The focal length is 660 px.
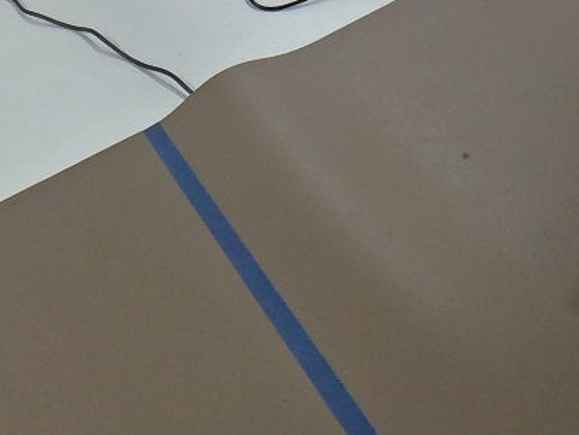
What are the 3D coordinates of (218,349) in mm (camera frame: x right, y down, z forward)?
(-31, 57, 282)

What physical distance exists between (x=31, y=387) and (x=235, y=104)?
179 millimetres

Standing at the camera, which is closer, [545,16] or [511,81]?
[511,81]

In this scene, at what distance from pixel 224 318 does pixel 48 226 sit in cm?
10.9

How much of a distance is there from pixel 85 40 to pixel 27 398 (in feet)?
1.28

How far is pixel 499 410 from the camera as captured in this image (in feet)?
0.83

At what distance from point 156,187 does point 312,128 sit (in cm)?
8.7

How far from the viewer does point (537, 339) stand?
270 millimetres

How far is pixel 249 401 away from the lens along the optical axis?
0.27 metres

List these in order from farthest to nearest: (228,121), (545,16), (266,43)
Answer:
(266,43)
(545,16)
(228,121)

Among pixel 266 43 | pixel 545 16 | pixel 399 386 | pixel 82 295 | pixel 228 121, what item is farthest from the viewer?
pixel 266 43

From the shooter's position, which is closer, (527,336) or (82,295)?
(527,336)

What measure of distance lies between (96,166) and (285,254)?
11.9 cm

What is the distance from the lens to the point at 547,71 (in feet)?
1.17

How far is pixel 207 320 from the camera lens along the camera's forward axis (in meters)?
0.29

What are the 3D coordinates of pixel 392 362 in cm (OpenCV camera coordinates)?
(4.3, 6.0, 27.0)

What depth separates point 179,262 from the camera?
30.9 centimetres

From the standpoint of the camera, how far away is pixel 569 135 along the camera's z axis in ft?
1.08

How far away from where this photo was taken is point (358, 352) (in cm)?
27.4

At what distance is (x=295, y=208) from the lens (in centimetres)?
32.0

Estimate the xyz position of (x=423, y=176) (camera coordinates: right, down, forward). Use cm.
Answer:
(6.5, -2.0, 32.4)

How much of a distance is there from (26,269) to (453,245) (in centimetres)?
20.3
